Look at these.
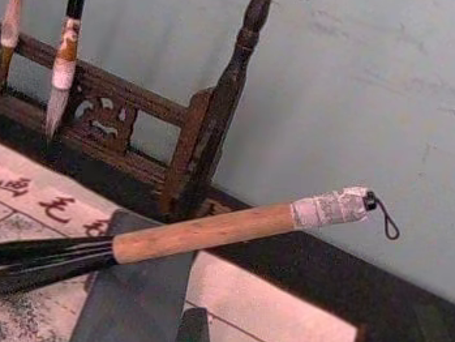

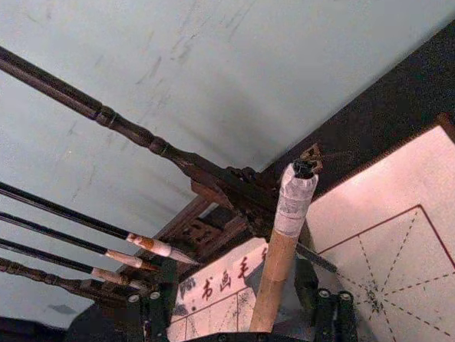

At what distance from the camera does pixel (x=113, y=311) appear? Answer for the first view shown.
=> 22.8 cm
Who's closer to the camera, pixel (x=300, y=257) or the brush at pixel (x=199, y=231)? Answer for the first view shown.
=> the brush at pixel (x=199, y=231)
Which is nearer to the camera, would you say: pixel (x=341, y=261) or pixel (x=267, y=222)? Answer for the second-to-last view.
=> pixel (x=267, y=222)
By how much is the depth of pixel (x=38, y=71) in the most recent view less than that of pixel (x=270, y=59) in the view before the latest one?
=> 22.9 cm
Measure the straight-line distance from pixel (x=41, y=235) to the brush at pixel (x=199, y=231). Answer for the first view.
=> 16.3 cm
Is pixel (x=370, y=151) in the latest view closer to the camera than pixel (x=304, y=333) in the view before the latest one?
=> yes
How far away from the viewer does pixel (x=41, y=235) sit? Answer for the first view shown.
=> 34.7 cm
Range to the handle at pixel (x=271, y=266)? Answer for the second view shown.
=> 15.9 cm
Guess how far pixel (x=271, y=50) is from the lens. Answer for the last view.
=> 28.5 cm
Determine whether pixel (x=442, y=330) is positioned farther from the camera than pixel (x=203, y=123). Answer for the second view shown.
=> no
